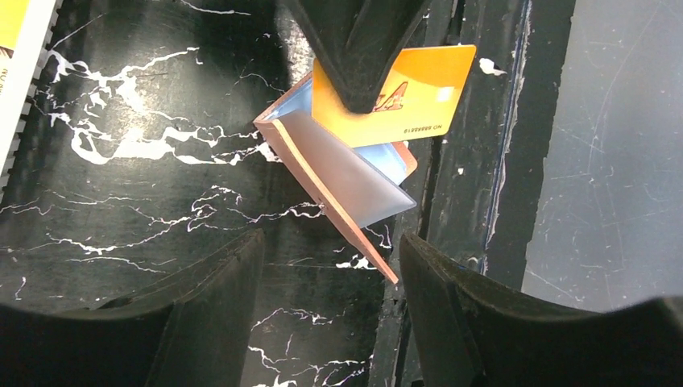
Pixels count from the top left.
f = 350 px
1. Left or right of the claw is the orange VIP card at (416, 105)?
right
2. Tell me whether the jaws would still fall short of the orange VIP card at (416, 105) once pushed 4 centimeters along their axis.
yes
